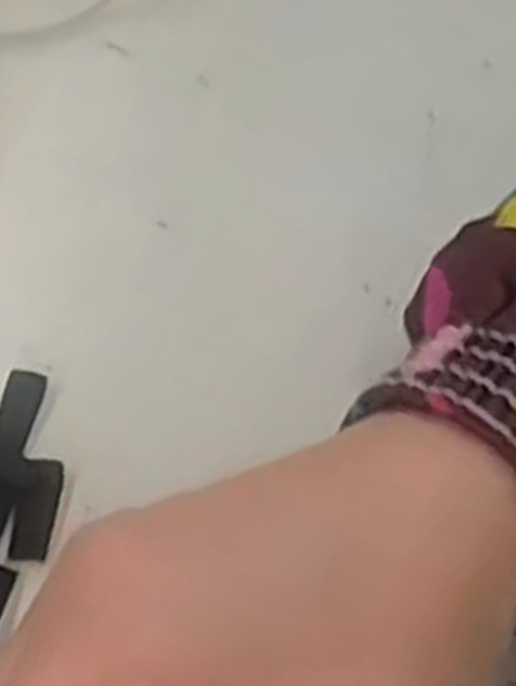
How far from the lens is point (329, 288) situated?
0.36 metres

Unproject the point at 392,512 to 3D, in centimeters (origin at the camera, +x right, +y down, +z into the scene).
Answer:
(2.3, 2.9, 22.0)

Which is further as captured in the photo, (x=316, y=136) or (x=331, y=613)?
(x=316, y=136)

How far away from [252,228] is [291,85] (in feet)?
0.21

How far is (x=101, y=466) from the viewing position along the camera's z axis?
0.32m

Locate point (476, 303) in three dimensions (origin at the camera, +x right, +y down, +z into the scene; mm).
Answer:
(45, -8, 253)

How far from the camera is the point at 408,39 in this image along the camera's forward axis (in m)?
0.41

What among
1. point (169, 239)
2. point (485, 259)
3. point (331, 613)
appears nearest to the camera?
point (331, 613)

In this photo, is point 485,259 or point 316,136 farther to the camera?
point 316,136

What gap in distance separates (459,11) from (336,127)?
2.78 inches

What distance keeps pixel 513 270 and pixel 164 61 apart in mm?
191

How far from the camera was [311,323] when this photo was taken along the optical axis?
0.35 metres

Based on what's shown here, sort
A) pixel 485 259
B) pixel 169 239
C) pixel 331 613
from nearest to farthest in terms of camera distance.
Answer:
1. pixel 331 613
2. pixel 485 259
3. pixel 169 239

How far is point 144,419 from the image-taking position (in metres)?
0.33

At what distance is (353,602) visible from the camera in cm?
20.7

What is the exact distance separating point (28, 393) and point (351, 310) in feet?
0.32

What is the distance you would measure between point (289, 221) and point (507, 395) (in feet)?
0.52

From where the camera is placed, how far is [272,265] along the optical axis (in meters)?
0.37

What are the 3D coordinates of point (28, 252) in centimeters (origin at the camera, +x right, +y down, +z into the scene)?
(-6.9, -2.7, 35.8)

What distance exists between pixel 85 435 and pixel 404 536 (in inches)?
5.21

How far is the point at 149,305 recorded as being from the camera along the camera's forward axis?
0.36m

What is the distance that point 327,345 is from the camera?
0.35 m
